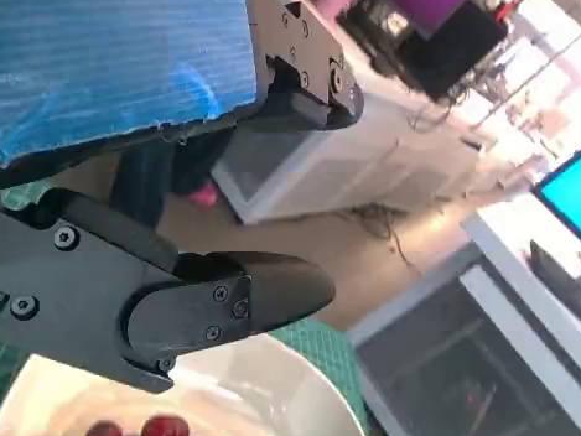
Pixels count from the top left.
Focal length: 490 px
Straight-line distance, the surface at (517, 144) to the surface at (414, 43)?
Answer: about 3.37 meters
What distance separates the surface at (366, 26) from the surface at (383, 31)?
Answer: about 0.15 meters
I need to know which of the surface at (519, 368) and the surface at (517, 144) is farther from the camera.
Answer: the surface at (517, 144)
How much deeper does the surface at (383, 31) sit in the image than the surface at (383, 88)?
Answer: about 0.54 meters
